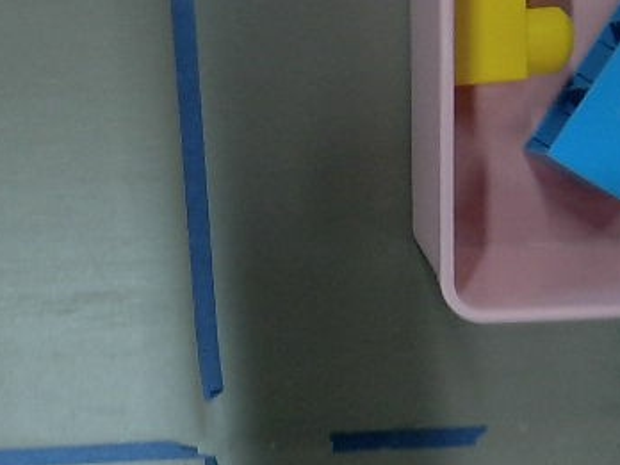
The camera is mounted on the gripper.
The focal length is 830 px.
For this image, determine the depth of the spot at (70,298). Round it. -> About 37 cm
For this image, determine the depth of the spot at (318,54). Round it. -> About 37 cm
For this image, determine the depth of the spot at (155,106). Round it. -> About 36 cm
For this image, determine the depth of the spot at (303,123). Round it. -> About 37 cm
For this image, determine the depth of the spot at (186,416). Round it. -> About 38 cm
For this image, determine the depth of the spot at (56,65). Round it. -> About 36 cm
